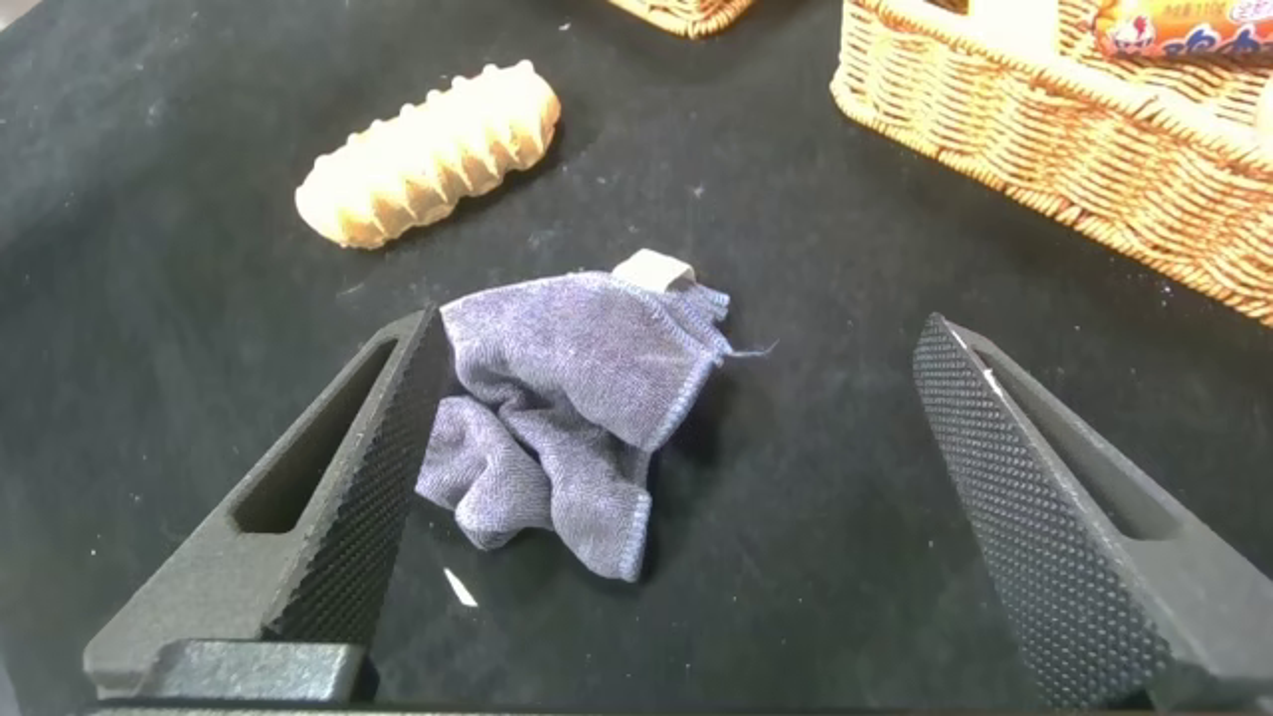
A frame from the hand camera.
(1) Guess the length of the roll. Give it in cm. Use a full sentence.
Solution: The span of the roll along its longest direction is 14.5 centimetres.
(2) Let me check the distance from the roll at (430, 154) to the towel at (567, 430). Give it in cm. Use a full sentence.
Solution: A straight line from the roll to the towel would be 17.2 centimetres long.
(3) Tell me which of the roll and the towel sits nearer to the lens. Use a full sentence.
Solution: When the roll and the towel are compared by distance to the camera, the closer is the towel.
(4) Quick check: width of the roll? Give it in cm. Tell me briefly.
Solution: In reality, the roll is 6.0 centimetres wide.
